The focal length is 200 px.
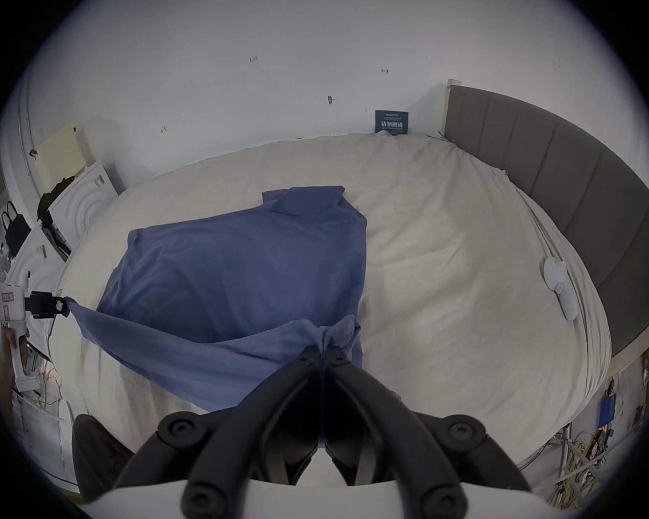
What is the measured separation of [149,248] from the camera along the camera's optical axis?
14.98 inches

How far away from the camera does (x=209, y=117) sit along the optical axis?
788 millimetres

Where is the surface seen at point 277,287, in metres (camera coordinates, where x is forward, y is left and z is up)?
(0.284, 0.068, -0.040)

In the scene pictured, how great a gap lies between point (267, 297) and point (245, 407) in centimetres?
22.6

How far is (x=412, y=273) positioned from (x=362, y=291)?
8.7cm

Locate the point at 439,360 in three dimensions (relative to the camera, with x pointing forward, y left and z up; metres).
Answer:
(0.199, -0.140, -0.123)

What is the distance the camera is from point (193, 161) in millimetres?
911

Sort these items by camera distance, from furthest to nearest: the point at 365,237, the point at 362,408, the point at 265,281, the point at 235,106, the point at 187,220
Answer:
the point at 235,106 > the point at 187,220 > the point at 365,237 > the point at 265,281 > the point at 362,408

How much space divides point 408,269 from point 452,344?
128 mm

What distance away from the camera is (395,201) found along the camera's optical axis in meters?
0.398

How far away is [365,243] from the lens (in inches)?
12.53

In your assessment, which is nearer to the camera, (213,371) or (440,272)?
(213,371)

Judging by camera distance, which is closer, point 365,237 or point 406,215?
point 365,237

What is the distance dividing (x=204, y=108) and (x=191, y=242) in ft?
3.033

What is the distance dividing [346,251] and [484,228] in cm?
29.7

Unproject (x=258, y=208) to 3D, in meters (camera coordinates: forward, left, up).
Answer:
(0.389, 0.134, 0.104)

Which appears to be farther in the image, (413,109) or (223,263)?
(413,109)

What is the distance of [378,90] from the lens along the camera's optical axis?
0.731 m

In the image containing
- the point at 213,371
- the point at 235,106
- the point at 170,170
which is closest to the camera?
the point at 213,371

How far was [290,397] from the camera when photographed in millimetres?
63

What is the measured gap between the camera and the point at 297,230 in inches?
13.91

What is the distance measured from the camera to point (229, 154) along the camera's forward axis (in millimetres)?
827

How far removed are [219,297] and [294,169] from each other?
0.438m
